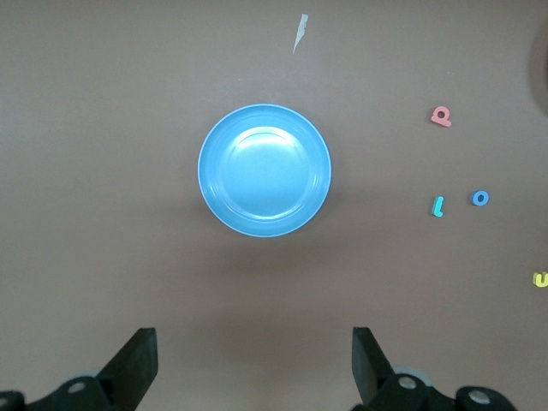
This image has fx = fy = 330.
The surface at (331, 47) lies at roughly 48.1 cm from the camera.
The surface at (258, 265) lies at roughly 54.6 cm from the camera.
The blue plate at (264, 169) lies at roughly 51.1 cm from the camera.
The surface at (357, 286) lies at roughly 55.5 cm from the camera.
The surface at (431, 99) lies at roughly 49.7 cm from the camera.
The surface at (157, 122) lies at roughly 50.0 cm from the camera.
